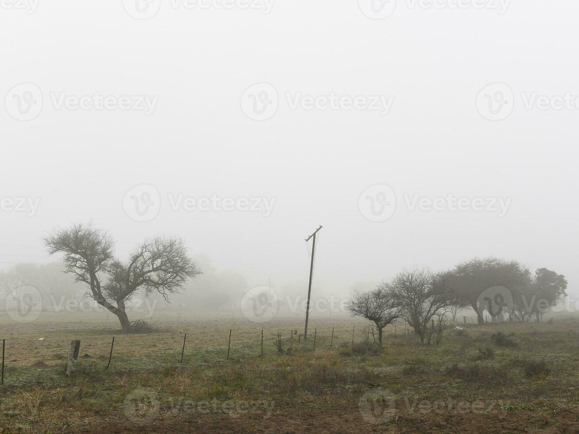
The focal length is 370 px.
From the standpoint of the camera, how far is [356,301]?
101ft

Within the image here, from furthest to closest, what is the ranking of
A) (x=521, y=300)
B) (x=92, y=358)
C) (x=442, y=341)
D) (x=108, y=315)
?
(x=108, y=315), (x=521, y=300), (x=442, y=341), (x=92, y=358)

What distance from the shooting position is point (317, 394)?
593 inches

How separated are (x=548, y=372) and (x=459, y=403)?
6822 mm

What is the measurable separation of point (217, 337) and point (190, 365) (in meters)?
14.2

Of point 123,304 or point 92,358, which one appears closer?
point 92,358

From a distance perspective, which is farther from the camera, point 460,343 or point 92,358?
point 460,343

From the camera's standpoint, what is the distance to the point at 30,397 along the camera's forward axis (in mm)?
12540

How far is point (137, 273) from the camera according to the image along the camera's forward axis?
37.5 metres

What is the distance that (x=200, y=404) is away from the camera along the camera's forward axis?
13.5 meters

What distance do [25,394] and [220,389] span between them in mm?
6672

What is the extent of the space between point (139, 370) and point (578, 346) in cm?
2925

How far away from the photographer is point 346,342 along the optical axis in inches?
1249

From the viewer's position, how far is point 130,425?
36.3ft

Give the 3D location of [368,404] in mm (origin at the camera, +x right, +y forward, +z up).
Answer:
(2886, 13682, -6884)

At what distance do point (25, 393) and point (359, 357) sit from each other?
1798 cm

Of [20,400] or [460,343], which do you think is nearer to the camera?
[20,400]

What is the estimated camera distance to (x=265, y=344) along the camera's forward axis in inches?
1175

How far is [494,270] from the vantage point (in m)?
54.2

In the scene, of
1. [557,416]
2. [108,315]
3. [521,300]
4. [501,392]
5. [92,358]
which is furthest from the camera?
[108,315]

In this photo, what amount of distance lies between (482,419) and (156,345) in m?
22.1

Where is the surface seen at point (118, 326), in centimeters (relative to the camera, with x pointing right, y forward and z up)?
(-2097, 4592, -1346)

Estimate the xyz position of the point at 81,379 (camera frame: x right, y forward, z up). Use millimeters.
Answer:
(-8652, 15516, -6777)
